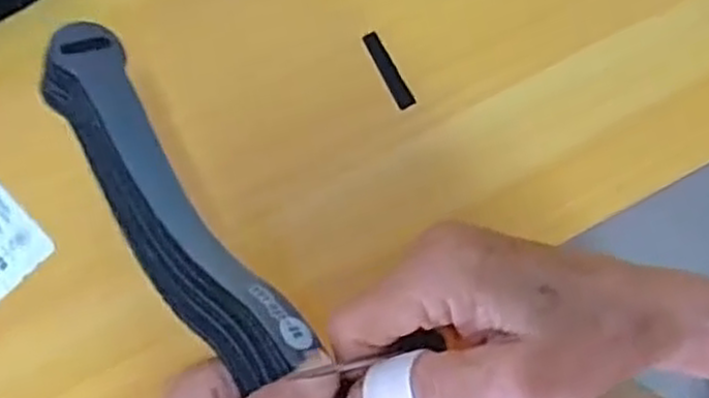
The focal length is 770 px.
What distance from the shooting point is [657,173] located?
42.3cm

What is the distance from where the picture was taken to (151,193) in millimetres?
294

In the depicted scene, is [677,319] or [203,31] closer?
[677,319]

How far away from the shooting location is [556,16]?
46.4 centimetres

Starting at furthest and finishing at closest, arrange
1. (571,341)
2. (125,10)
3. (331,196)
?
(125,10) → (331,196) → (571,341)

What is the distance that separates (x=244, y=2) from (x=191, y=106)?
7.6 centimetres

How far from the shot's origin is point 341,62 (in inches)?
18.35

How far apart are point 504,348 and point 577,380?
0.03 metres

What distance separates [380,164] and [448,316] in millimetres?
210

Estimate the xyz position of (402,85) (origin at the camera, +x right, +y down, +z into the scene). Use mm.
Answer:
(29, -68, 458)

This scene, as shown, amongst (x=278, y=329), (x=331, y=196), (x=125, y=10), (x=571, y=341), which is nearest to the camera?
(x=571, y=341)

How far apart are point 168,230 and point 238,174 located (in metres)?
0.16

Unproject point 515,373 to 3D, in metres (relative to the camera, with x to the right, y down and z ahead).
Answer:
(0.049, 0.053, 0.235)

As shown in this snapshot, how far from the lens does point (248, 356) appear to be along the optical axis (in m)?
0.26

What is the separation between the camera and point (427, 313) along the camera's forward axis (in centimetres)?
24.3

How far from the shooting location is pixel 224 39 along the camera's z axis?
476 millimetres

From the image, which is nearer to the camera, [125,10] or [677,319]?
[677,319]

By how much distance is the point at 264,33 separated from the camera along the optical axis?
0.47 metres

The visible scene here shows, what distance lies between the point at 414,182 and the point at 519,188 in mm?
59

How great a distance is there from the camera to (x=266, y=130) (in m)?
0.46

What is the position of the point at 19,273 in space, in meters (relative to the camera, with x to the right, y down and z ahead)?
(-0.185, 0.041, 0.456)

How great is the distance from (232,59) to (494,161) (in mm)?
170
